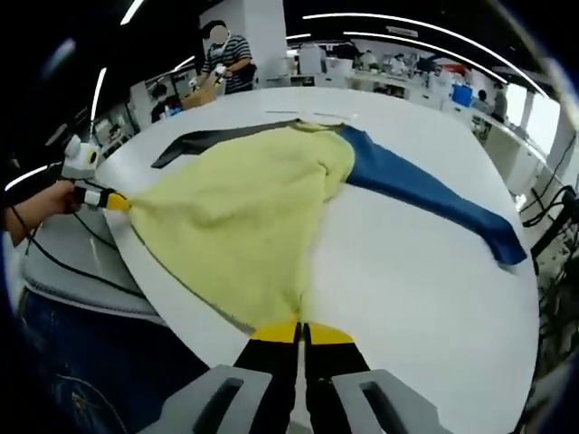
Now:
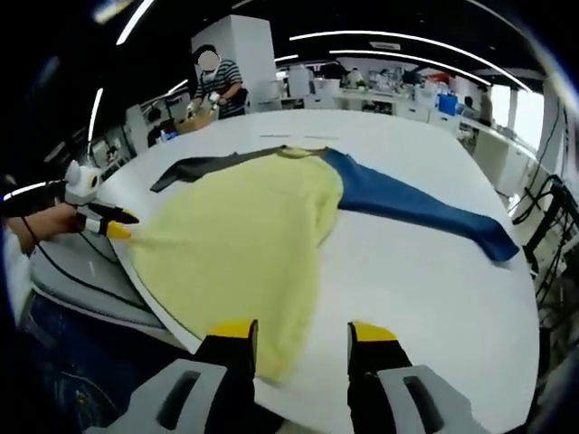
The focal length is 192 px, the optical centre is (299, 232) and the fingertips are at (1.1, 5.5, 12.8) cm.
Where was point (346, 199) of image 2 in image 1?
[357, 176]
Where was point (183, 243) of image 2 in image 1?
[186, 212]
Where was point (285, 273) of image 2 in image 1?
[288, 243]
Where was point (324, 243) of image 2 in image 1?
[328, 216]
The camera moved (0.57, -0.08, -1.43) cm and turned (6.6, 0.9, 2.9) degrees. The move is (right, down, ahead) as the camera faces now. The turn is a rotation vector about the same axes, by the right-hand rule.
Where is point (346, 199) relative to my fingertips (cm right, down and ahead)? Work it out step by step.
Same point in image 1: (357, 176)
Lens distortion: small
Without the rotation = (357, 176) rotated by (-6.6, -0.9, -2.9) degrees = (350, 197)
Parallax in x = 350 − 346 = 4 px, too small to triangulate
Depth by eye ≈ 26.6 cm
Right of the camera ≈ 6.7 cm
Down from the camera ≈ -4.8 cm
From the fingertips = (right, down, depth) − fingertips = (6.7, -4.8, 26.6) − (1.1, 5.5, 12.8) = (5.6, -10.3, 13.8) cm
Would the fingertips close on that exact spot? no
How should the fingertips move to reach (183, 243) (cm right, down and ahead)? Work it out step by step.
Same point in image 1: (186, 212)
Lens distortion: too large to triangulate
Depth by eye ≈ 24.7 cm
Right of the camera ≈ -17.2 cm
Down from the camera ≈ 1.6 cm
From the fingertips = (right, down, depth) − fingertips = (-17.2, 1.6, 24.7) − (1.1, 5.5, 12.8) = (-18.3, -3.9, 11.9) cm
Would the fingertips close on that exact spot? no
